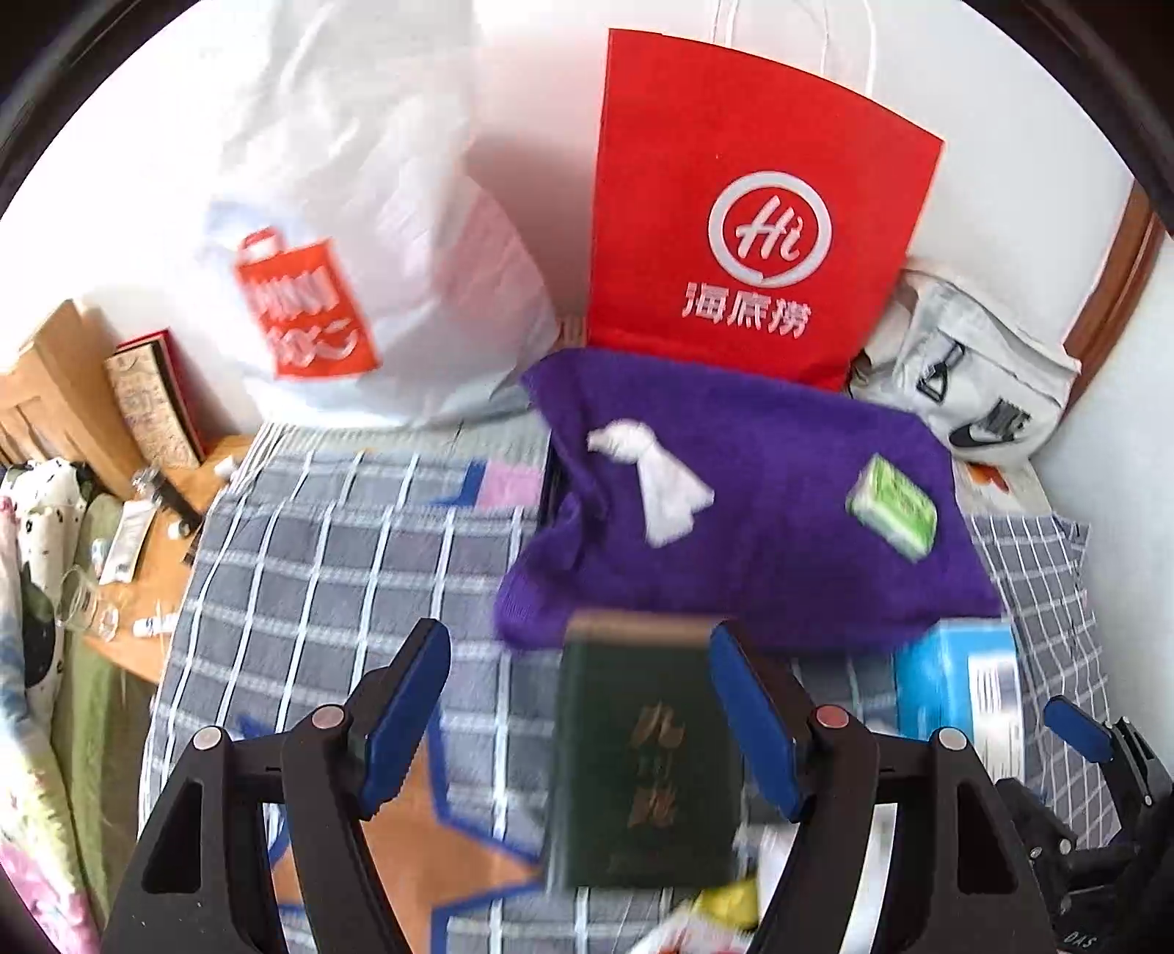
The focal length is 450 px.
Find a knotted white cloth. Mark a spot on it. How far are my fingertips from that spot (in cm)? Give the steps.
Where the fingertips would meet: pixel (579, 628), depth ≈ 13.1 cm
Knotted white cloth: pixel (674, 492), depth ≈ 28.6 cm
Ahead = object depth - fingertip depth = 28.6 - 13.1 = 15.5 cm
Right of the fingertips ≈ 6.1 cm
Down from the fingertips ≈ -4.6 cm
Total distance = sqrt(ahead^2 + right^2 + down^2) = sqrt(15.5^2 + 6.1^2 + (-4.6)^2) = 17.3 cm
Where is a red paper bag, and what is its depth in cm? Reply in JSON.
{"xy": [760, 197], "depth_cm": 21.2}
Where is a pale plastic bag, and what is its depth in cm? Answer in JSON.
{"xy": [381, 293], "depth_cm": 19.0}
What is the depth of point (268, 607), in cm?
23.0
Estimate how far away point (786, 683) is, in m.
0.08
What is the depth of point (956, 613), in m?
0.24
